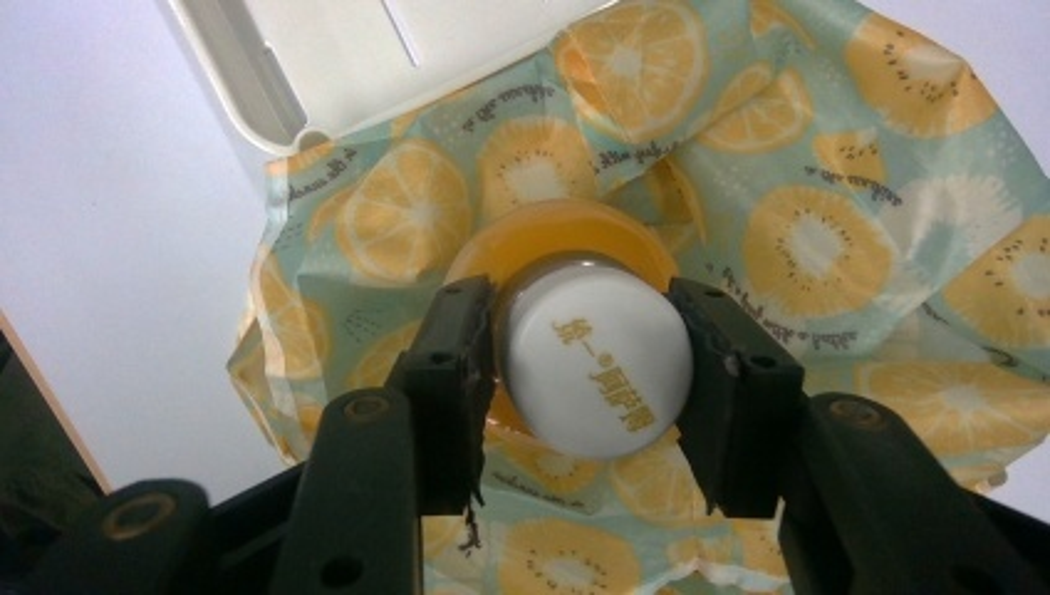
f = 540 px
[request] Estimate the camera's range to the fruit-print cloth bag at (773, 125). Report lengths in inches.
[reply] The fruit-print cloth bag at (773, 125) sits about 7.6 in away.
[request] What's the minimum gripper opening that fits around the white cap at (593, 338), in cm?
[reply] Something like 3.1 cm.
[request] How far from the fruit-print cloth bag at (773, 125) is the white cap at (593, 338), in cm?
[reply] It's about 14.9 cm.
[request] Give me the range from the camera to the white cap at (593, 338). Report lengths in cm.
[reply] Maybe 8.9 cm.
